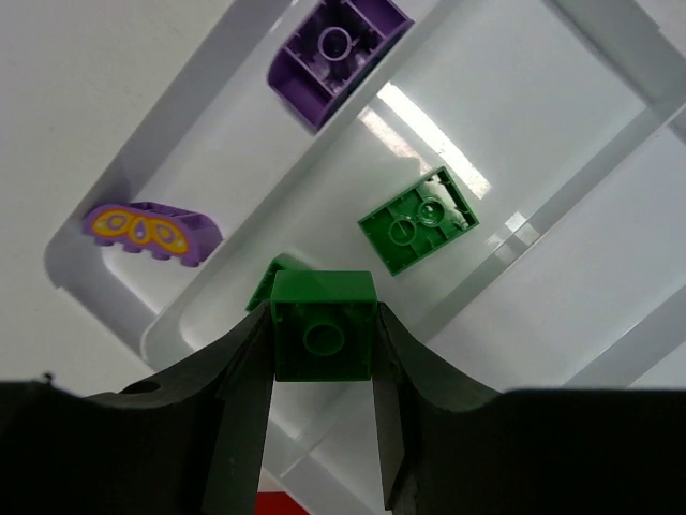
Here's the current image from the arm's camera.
Depth to point <516, 28>, please. I need it in centimeters. It's about 19.7 centimeters away.
How far does point <579, 75> lie from the point of view of this shot in centimeters? It's about 19.7 centimeters away.
Point <565, 343> is less than 30 centimeters from camera, true? Yes or no? Yes
If you measured from the camera, would point <541, 70> or point <87, 273> be closer? Point <541, 70>, it seems.
Determine whether point <84, 220> is positioned at a distance of less than 9 centimeters from the camera. Yes or no? No
Point <30, 26> — depth in centimeters? 22.9 centimeters, roughly.
